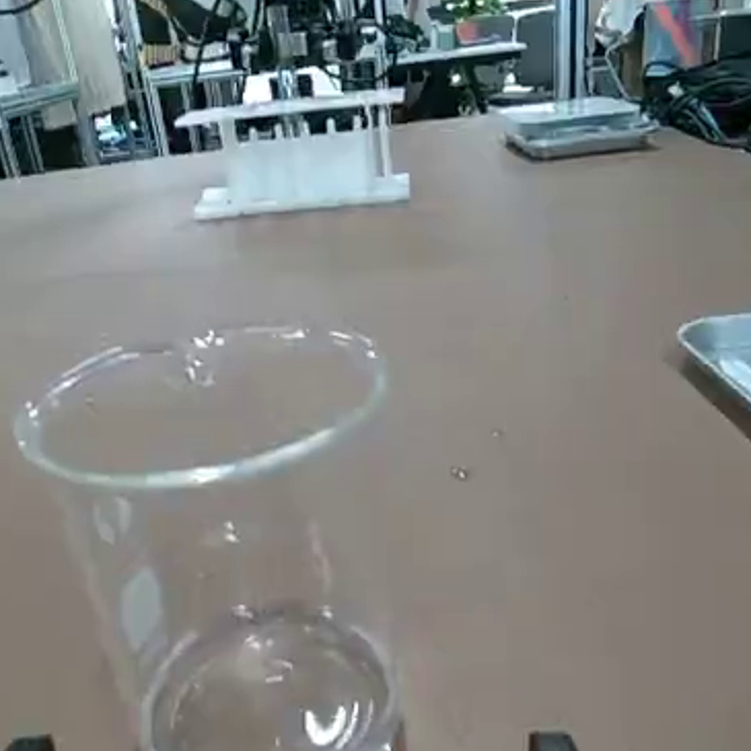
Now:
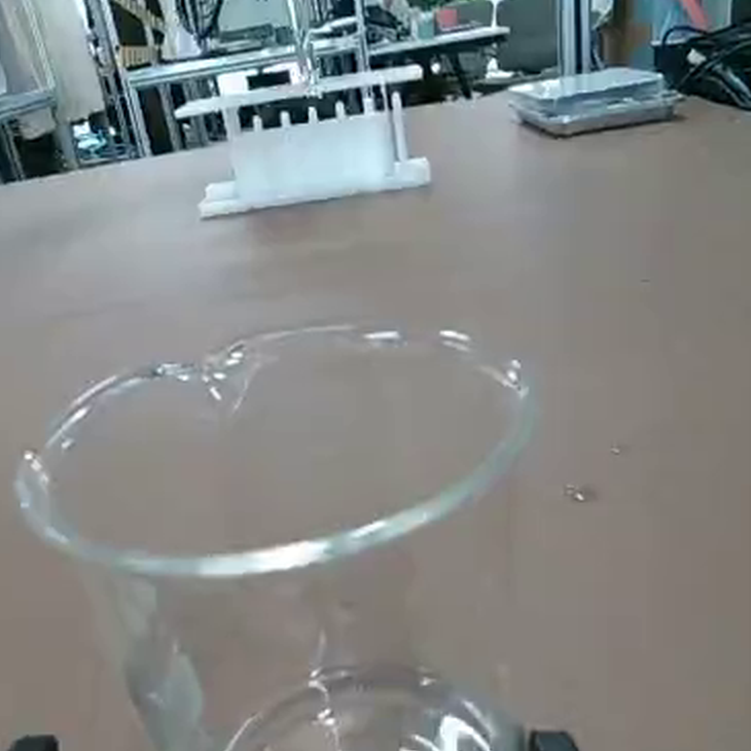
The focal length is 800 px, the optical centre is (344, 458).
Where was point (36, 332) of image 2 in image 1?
[33, 318]
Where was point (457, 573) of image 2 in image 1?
[343, 526]
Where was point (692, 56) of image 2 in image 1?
[673, 89]
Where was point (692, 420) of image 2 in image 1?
[570, 418]
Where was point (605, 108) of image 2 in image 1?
[581, 135]
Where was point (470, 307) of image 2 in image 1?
[415, 315]
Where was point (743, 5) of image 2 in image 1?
[728, 42]
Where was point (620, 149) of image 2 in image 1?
[589, 175]
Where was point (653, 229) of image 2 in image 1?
[593, 252]
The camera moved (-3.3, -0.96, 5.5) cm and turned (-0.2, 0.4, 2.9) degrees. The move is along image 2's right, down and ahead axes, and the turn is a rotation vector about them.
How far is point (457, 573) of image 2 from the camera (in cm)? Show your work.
Match in image 1: (343, 526)
Lens distortion: small
Corrected for the turn = (343, 526) rotated by (0.2, -0.4, -2.9) degrees = (341, 523)
Shift in x = 341 - 457 = -116 px
Pixels from centre = 341 - 344 = -3 px
Depth = (focal length · move right - pixels from centre · move ahead) / shift = (800 · (-3.3) - (-3) · 5.5) / (-116) = (-2640 - (-16.5)) / (-116) = -2623.5 / (-116) = 22.6 cm
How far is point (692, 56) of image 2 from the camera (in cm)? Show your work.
Match in image 1: (673, 89)
Lens distortion: small
Corrected for the turn = (673, 89) rotated by (0.2, -0.4, -2.9) degrees = (648, 71)
Shift in x = 648 - 692 = -44 px
Pixels from centre = 648 - 344 = 304 px
Depth = (focal length · move right - pixels from centre · move ahead) / shift = (800 · (-3.3) - 304 · 5.5) / (-44) = (-2640 - 1672) / (-44) = -4312 / (-44) = 98.0 cm
